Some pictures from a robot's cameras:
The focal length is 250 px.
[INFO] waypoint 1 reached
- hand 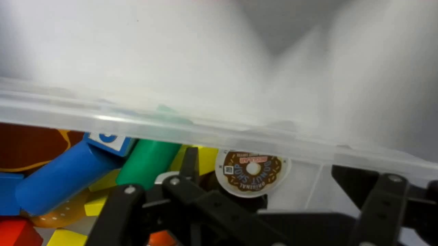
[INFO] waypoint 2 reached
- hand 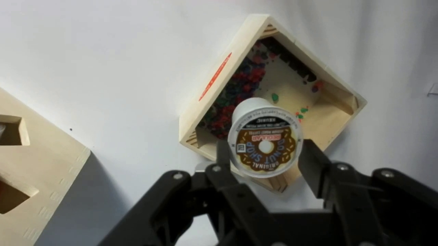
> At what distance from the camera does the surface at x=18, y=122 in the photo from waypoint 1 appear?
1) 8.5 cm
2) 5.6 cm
1) 8.5 cm
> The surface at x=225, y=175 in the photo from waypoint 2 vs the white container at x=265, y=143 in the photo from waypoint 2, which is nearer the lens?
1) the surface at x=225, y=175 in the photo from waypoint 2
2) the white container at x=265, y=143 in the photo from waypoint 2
1) the surface at x=225, y=175 in the photo from waypoint 2
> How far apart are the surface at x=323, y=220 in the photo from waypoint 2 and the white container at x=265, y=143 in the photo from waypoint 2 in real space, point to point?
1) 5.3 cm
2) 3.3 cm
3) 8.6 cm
3) 8.6 cm
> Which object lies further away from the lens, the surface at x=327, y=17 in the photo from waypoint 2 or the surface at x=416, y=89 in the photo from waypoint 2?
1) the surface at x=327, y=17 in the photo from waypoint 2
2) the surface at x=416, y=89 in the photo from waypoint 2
2) the surface at x=416, y=89 in the photo from waypoint 2
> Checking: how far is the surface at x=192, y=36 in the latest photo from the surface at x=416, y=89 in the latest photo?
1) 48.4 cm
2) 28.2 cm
2) 28.2 cm
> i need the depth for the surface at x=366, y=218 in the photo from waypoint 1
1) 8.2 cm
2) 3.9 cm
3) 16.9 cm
1) 8.2 cm
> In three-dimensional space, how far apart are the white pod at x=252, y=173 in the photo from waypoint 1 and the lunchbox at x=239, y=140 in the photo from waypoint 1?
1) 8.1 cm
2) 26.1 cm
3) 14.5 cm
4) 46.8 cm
1) 8.1 cm
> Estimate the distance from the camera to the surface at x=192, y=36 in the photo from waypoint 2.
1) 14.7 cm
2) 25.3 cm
2) 25.3 cm
